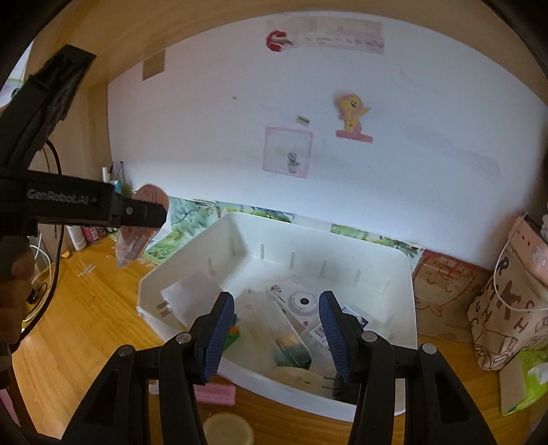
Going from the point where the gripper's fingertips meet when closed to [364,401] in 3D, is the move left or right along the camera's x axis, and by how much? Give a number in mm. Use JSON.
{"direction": "right", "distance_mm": 24}

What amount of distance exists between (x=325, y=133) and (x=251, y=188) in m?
0.15

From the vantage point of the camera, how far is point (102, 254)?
1.264 ft

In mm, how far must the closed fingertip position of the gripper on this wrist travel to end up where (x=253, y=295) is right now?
187

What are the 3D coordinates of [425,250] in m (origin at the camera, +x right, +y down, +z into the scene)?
(0.231, 0.013, 0.272)

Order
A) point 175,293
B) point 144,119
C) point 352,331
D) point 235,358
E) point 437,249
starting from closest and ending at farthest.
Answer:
point 352,331 → point 175,293 → point 235,358 → point 437,249 → point 144,119

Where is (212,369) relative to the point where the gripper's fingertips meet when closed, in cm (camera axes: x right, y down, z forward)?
(-2.6, 1.3, -6.1)

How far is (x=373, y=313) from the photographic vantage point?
0.29 metres

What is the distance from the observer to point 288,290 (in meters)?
0.31

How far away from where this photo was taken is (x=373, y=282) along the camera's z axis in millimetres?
326

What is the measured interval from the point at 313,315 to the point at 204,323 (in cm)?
20.8

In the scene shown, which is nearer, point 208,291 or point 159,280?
point 208,291

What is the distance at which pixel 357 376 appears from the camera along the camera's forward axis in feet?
0.20

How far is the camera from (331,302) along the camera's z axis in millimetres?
101

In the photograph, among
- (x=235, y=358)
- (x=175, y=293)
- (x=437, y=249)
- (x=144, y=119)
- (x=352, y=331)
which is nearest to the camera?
(x=352, y=331)

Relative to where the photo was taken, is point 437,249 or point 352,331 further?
point 437,249

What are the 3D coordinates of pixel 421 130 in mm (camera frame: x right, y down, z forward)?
(186, -144, 199)

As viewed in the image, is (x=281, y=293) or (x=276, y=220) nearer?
(x=281, y=293)

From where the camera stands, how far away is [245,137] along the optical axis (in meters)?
0.30

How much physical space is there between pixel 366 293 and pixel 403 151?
0.760 ft

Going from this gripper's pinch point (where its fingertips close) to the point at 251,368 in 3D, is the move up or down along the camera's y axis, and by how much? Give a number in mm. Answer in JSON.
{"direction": "down", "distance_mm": 115}

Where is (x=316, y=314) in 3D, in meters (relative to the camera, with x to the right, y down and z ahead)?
(0.052, 0.096, 0.267)

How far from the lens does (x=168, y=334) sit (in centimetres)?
18.3

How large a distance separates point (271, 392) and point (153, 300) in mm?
182

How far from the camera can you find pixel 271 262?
38.9cm

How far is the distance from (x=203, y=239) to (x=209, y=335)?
26.0cm

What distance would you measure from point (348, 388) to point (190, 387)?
0.639 ft
